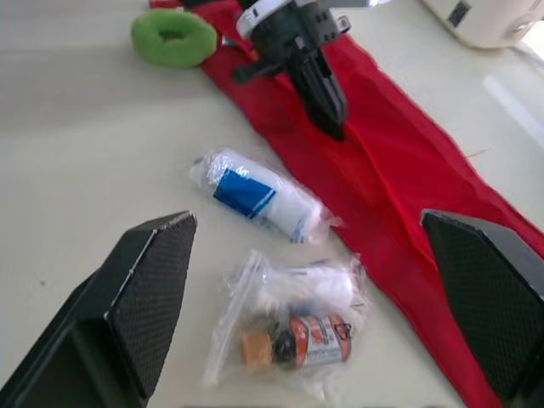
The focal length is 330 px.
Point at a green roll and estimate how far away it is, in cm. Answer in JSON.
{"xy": [174, 38], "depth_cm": 30.3}
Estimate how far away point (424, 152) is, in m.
0.305
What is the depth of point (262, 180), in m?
0.235
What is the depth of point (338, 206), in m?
0.262
